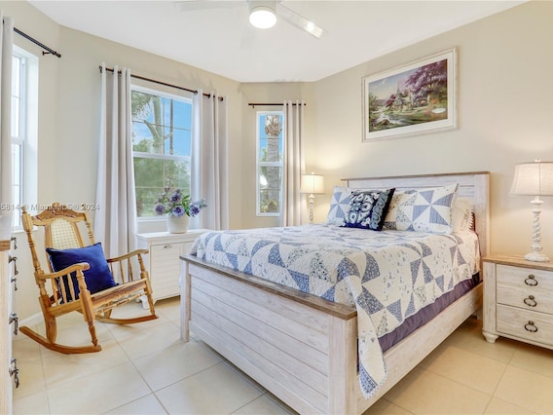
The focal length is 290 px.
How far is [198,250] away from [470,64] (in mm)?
2940

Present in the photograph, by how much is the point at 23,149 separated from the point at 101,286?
4.76 ft

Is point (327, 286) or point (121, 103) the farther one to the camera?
point (121, 103)

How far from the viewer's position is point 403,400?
1554 mm

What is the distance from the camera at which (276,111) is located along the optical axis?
410cm

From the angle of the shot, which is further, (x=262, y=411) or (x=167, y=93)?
(x=167, y=93)

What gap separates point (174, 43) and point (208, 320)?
2.80m

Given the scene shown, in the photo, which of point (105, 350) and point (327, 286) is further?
point (105, 350)

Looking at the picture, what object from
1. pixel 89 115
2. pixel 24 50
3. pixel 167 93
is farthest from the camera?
pixel 167 93

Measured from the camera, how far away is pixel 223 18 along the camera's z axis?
266 centimetres

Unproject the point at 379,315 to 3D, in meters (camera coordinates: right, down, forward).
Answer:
(0.46, 0.48, 1.29)

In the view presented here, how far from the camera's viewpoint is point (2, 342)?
0.84 metres

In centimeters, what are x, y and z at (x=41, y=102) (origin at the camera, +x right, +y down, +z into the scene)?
(-207, -92, 267)

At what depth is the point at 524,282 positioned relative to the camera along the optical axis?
6.57 ft

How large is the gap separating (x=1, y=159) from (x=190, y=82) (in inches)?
83.7

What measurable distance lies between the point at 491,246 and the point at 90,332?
3351 mm

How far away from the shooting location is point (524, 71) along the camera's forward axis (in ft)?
7.76

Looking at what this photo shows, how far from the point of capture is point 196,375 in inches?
71.5

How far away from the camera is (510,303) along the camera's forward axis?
6.76ft

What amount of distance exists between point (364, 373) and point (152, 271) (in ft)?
7.77

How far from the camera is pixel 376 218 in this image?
2.48m

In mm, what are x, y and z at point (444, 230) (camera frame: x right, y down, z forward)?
(1291, 176, 2209)

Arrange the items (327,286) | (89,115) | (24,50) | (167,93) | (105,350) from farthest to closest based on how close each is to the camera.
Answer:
(167,93) > (89,115) > (24,50) > (105,350) > (327,286)
